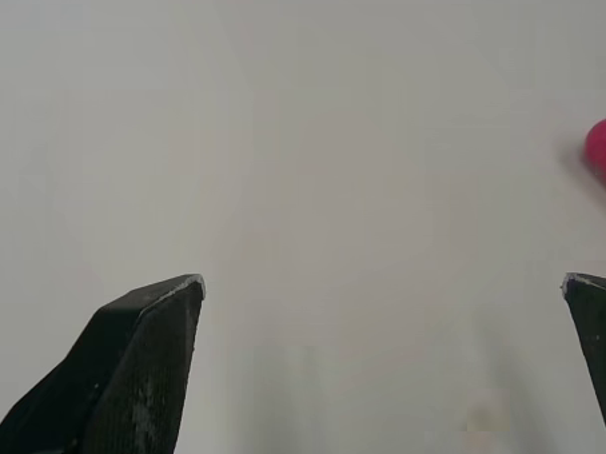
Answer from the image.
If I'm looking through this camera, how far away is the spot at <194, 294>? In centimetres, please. 9.6 cm
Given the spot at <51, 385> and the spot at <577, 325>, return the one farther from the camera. the spot at <577, 325>
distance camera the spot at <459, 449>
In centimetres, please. 16.0 cm
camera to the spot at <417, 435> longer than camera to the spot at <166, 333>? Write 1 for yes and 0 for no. 1
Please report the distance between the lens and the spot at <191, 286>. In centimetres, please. 9.5 cm
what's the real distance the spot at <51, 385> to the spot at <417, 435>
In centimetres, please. 13.0 cm
